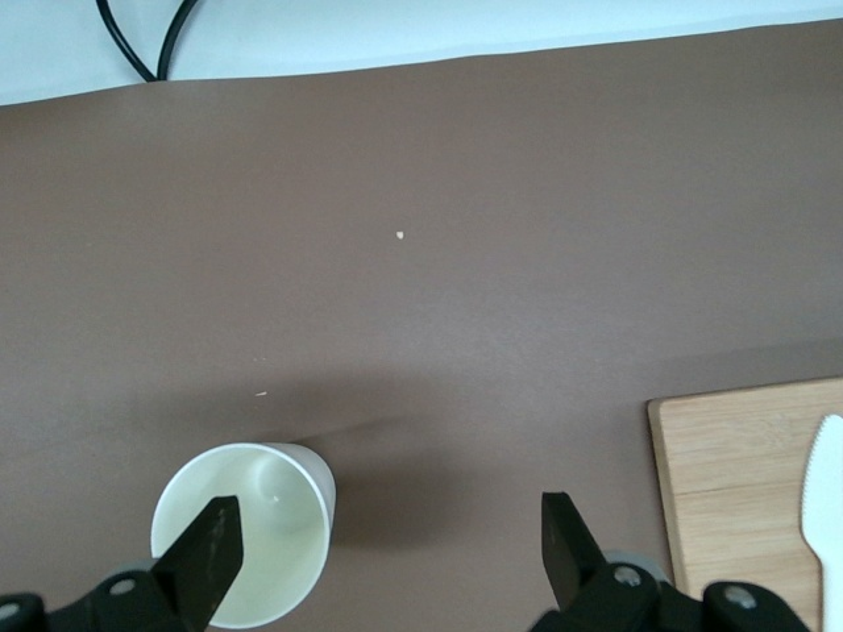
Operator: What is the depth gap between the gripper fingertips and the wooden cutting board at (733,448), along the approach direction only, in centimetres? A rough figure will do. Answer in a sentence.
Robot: Looking down the gripper's axis, the fingertips are behind the wooden cutting board by 12 cm.
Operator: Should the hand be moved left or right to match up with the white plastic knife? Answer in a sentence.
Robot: Aligning the TCP with the white plastic knife requires a shift to the right.
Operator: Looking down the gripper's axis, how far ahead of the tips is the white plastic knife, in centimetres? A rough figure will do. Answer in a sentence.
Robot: The gripper's remaining advance to be level with the white plastic knife is 11 cm.
